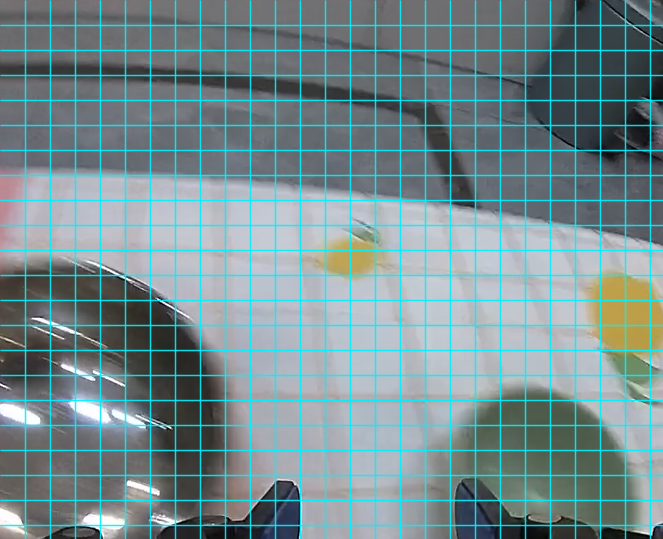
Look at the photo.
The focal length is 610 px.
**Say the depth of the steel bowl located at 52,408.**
20.7 cm

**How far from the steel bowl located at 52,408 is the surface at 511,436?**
19.9 cm

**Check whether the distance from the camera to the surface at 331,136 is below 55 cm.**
no

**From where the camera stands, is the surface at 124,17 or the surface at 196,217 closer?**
the surface at 196,217

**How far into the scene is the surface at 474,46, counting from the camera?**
141.2 cm

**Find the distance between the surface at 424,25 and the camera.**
135.5 cm

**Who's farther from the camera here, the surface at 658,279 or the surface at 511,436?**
the surface at 658,279

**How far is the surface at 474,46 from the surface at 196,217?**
126.4 cm

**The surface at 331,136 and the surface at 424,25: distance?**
45.5 cm

